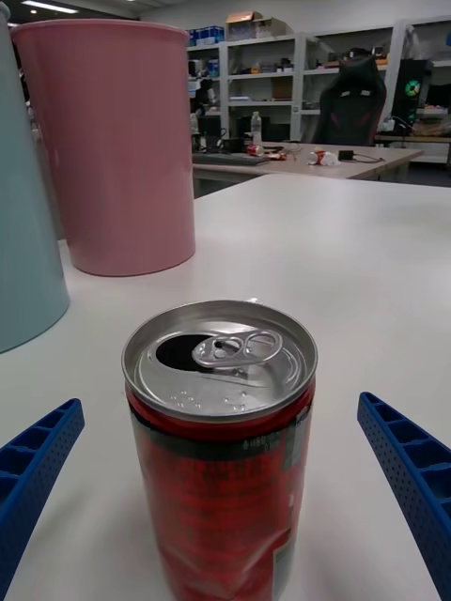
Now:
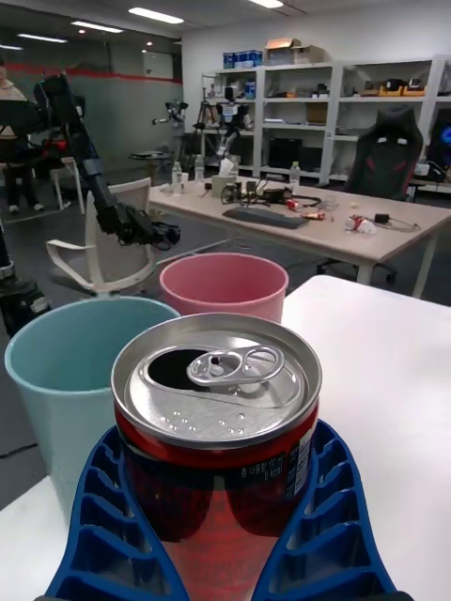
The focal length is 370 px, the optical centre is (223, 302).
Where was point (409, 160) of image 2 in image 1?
[373, 111]
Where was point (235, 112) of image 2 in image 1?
[198, 86]
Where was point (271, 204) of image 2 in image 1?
[231, 153]
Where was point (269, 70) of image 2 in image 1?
[231, 46]
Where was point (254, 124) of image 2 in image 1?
[219, 103]
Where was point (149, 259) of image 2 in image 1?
hidden
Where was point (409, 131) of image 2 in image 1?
[371, 81]
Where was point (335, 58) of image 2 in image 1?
[297, 31]
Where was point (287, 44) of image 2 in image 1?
[248, 17]
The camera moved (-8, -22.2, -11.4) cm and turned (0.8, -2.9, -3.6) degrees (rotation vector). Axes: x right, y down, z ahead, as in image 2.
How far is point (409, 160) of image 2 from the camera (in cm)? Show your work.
Match in image 1: (373, 111)
Lens distortion: small
Corrected for the turn = (373, 111) rotated by (-0.8, 2.9, 3.6) degrees = (406, 124)
Shift in y = 124 - 160 = -36 px
Pixels from centre = 124 - 302 = -178 px
Depth = (focal length · move down - pixels from centre · move ahead) / shift = (370 · (-22.2) - (-178) · (-11.4)) / (-36) = (-8214 - 2029.2) / (-36) = -10243.2 / (-36) = 284.5 cm
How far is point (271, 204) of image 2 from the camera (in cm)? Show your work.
Match in image 1: (231, 153)
Lens distortion: small
Corrected for the turn = (231, 153) rotated by (-0.8, 2.9, 3.6) degrees = (259, 160)
Shift in y = 160 - 204 = -44 px
Pixels from centre = 160 - 302 = -142 px
Depth = (focal length · move down - pixels from centre · move ahead) / shift = (370 · (-22.2) - (-142) · (-11.4)) / (-44) = (-8214 - 1618.8) / (-44) = -9832.8 / (-44) = 223.5 cm
